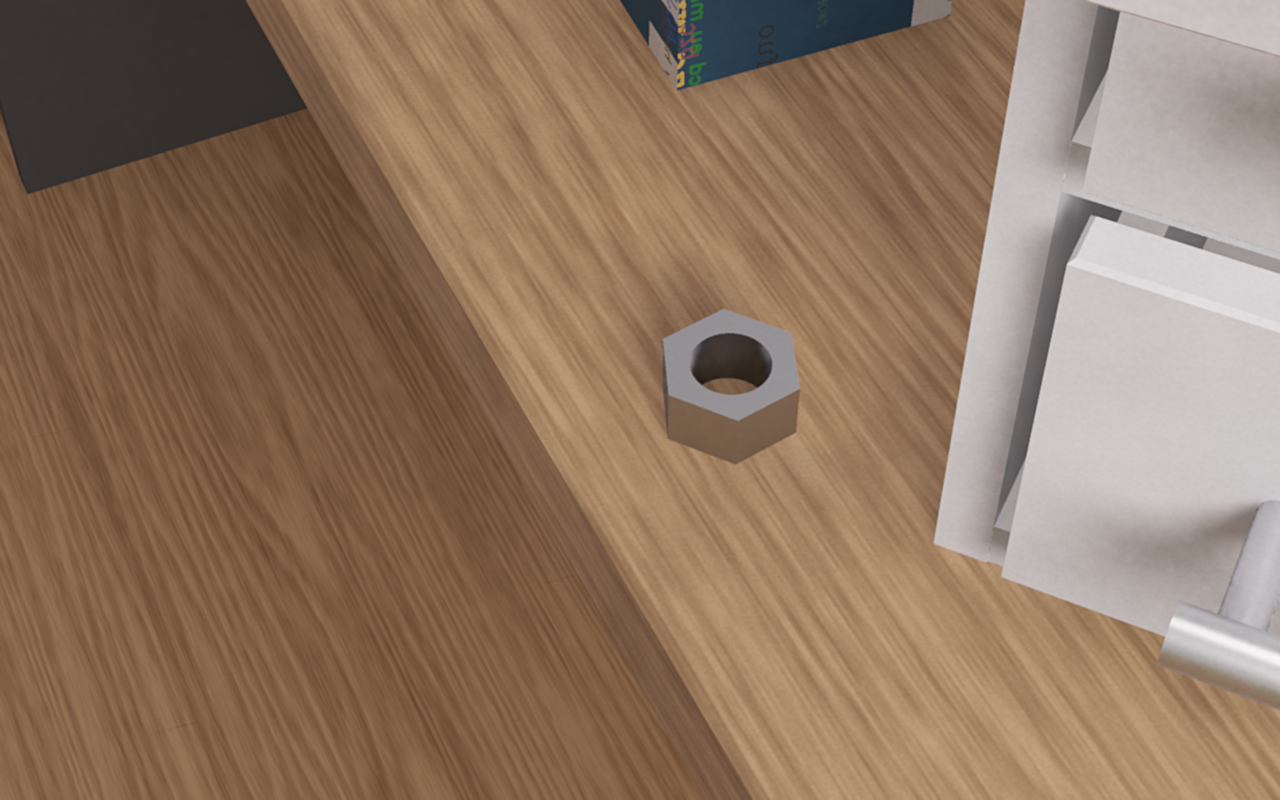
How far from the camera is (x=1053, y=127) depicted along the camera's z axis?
344 millimetres

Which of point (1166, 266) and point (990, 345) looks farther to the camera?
point (990, 345)

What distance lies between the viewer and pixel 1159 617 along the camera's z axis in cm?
39.6

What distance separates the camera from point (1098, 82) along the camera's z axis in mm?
351

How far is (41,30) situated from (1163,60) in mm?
1090

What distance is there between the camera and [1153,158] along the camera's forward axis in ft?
1.065

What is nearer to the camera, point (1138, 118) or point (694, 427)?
point (1138, 118)

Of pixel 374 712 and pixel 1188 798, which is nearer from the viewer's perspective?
pixel 1188 798

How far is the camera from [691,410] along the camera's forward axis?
435 mm

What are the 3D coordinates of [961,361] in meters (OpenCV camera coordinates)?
(0.066, -0.008, 0.459)

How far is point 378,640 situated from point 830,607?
2.530ft

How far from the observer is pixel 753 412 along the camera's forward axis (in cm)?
43.2

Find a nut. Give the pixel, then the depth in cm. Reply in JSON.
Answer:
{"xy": [734, 358], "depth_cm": 45.1}

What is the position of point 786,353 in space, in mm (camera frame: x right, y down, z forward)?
(29, -9, 442)

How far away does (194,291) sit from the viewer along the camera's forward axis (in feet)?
4.361

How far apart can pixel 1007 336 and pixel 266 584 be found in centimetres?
85.7

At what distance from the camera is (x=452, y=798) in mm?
1104
